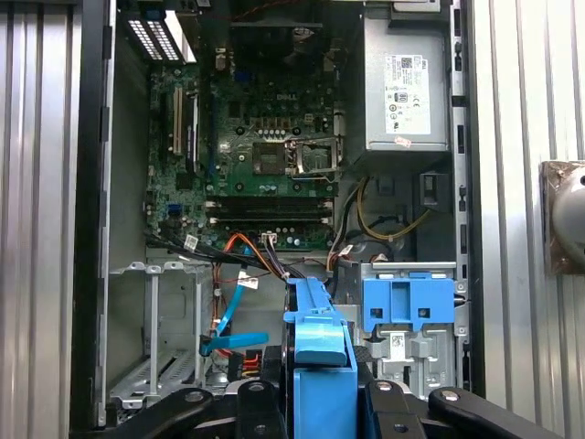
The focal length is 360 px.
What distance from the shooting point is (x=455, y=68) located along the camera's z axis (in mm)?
335

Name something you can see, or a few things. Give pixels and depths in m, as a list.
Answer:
- blue caddy (409,303): 0.321 m
- grey power supply (407,87): 0.343 m
- motherboard (266,155): 0.476 m

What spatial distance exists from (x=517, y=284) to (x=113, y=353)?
1.682 feet

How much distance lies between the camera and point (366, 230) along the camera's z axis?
1.453 ft

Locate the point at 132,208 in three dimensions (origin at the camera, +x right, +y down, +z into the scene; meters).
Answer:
(-0.182, -0.018, 0.419)

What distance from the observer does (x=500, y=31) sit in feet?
1.70

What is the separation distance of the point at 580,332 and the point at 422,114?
40.9 centimetres

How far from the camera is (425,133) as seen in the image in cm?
34.1

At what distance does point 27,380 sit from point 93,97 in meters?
0.39

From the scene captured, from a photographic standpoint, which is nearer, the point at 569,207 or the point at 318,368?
the point at 318,368

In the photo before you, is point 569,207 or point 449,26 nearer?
point 449,26

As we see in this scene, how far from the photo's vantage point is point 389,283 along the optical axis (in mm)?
319

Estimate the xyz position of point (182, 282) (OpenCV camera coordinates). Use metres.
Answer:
(-0.142, 0.077, 0.478)

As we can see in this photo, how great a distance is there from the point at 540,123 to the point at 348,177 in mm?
296

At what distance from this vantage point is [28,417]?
469 millimetres

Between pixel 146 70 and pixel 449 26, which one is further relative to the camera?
pixel 146 70

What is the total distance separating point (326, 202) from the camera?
0.46 metres

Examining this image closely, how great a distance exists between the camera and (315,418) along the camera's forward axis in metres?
0.12
